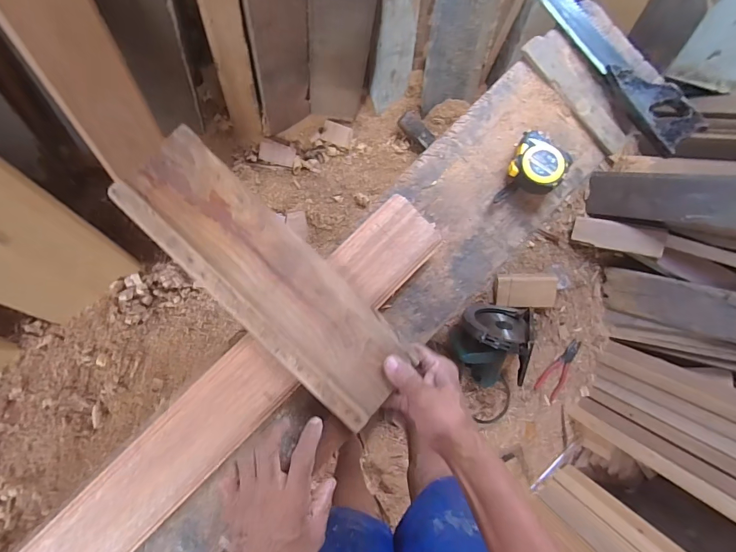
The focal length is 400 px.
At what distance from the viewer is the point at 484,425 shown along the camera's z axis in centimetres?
116.5

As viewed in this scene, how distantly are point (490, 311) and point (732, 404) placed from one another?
608mm

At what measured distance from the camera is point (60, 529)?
0.429 m

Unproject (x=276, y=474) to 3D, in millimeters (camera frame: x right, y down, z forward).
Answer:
(-95, 205, 411)

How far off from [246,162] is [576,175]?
0.692 m

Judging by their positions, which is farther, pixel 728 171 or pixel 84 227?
pixel 728 171

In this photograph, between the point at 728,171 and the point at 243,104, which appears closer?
the point at 243,104

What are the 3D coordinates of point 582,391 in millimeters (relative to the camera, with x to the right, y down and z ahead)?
(643, 347, 1191)

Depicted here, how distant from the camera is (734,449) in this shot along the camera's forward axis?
91.6 centimetres

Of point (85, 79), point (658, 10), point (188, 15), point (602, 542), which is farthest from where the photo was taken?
point (602, 542)

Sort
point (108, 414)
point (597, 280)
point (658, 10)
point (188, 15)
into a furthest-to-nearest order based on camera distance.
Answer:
1. point (597, 280)
2. point (658, 10)
3. point (108, 414)
4. point (188, 15)

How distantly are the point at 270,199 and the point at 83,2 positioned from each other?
0.477 metres

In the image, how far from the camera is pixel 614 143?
1.812ft

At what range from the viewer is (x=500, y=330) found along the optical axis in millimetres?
1055

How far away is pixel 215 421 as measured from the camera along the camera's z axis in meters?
0.461

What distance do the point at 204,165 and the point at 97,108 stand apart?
0.728 feet

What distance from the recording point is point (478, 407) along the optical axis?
3.790 ft

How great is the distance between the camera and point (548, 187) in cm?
51.3

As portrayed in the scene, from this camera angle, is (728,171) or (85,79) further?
(728,171)

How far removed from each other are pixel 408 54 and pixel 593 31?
413 millimetres

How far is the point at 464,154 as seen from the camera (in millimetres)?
542

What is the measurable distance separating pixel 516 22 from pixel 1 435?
1306 millimetres

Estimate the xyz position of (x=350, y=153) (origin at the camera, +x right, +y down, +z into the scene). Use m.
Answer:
(-0.044, -0.301, 0.977)
